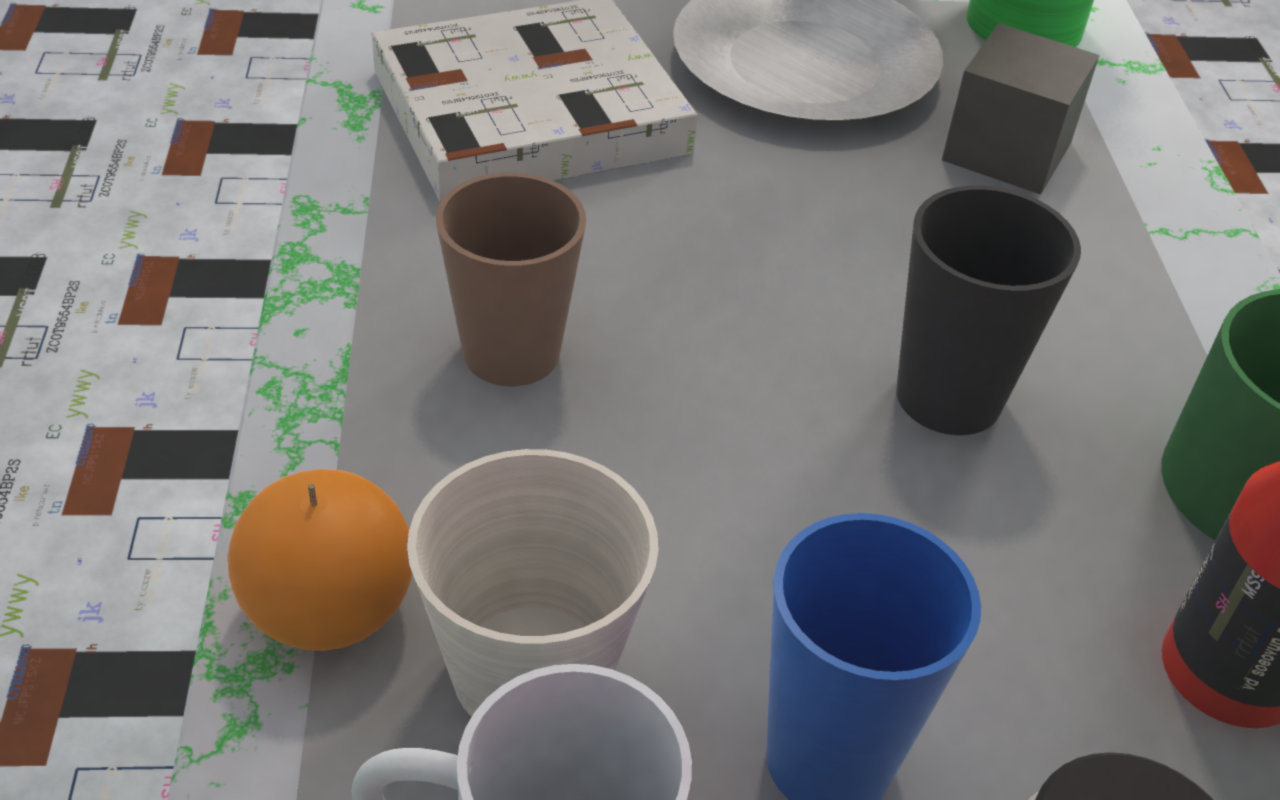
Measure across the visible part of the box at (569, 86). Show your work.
True size ≈ 15.3 cm
Edge pixels: (398, 118), (663, 69)
Size in the image = sqrt((663 - 398)^2 + (118 - 69)^2) = 269 px
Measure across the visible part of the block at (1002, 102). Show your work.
True size ≈ 6.9 cm
Edge pixels: (960, 89), (1076, 126)
Size in the image = sqrt((1076 - 960)^2 + (126 - 89)^2) = 122 px
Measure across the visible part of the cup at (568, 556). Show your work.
True size ≈ 8.7 cm
Edge pixels: (424, 604), (655, 528)
Size in the image = sqrt((655 - 424)^2 + (604 - 528)^2) = 243 px
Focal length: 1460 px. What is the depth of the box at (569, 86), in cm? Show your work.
Distance = focal length * true size / size in the image = 1460 * 15.3 / 269 = 83.0 cm
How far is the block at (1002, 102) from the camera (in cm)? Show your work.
Distance = focal length * true size / size in the image = 1460 * 6.9 / 122 = 82.6 cm
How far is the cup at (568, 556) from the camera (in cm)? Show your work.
Distance = focal length * true size / size in the image = 1460 * 8.7 / 243 = 52.3 cm
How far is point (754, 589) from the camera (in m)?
0.608
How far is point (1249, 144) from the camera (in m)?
2.041
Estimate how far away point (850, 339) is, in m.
0.722
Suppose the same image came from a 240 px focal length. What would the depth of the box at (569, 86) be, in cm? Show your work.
Distance = focal length * true size / size in the image = 240 * 15.3 / 269 = 13.7 cm
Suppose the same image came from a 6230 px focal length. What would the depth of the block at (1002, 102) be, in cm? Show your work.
Distance = focal length * true size / size in the image = 6230 * 6.9 / 122 = 352.4 cm
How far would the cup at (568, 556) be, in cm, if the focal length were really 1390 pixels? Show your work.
Distance = focal length * true size / size in the image = 1390 * 8.7 / 243 = 49.8 cm
